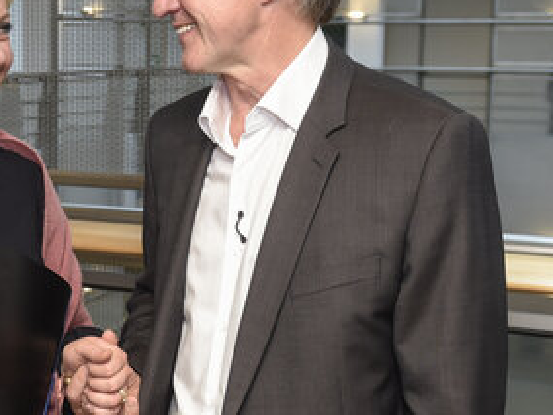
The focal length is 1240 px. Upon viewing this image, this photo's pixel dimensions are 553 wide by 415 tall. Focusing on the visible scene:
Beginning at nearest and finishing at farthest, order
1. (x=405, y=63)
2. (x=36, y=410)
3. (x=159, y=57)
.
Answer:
(x=36, y=410), (x=159, y=57), (x=405, y=63)

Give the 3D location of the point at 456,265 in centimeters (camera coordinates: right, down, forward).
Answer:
(21, 7, 148)

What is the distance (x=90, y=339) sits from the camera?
1746 mm

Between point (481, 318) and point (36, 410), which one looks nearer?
point (481, 318)

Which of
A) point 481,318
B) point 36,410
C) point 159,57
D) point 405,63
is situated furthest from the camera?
point 405,63

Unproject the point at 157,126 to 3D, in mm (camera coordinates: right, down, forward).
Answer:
(-175, -119, 1834)

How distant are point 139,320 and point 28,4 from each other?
4.47 ft

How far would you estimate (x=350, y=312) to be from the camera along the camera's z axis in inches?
59.5

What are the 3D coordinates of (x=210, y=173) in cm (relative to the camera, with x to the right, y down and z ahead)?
(-9, -5, 173)

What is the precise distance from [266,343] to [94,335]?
0.47 metres

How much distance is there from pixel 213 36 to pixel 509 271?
35.3 inches

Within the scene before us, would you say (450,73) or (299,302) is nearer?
(299,302)

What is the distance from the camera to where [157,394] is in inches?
66.3

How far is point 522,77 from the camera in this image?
12.2 m

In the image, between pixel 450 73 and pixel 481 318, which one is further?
pixel 450 73

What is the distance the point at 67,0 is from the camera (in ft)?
9.73

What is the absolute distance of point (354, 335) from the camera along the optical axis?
152cm

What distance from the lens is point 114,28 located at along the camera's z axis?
115 inches

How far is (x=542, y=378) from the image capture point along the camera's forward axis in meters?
2.43

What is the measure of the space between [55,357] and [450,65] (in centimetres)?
1101

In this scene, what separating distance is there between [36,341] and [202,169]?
1.10ft

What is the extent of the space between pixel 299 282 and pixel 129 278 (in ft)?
4.11

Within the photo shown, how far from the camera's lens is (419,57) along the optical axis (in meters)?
12.4
